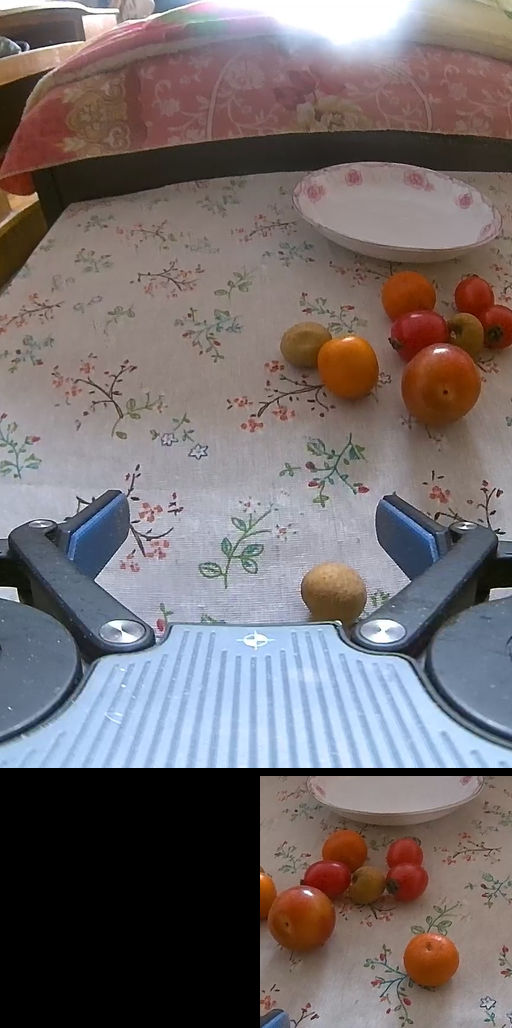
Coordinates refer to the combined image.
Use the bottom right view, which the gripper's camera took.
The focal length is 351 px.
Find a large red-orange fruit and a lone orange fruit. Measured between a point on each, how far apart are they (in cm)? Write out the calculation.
Large red-orange fruit: pixel (302, 917), depth ≈ 20.2 cm
Lone orange fruit: pixel (430, 959), depth ≈ 19.7 cm
Difference in the image plane ≈ 7.9 cm
Depth difference = 20.2 − 19.7 = 0.5 cm
Total distance = √(difference in the image plane² + depth difference²) = √(7.9² + 0.5²) = 7.9 cm
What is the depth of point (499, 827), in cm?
32.7
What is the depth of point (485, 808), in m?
0.35
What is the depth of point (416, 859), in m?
0.27
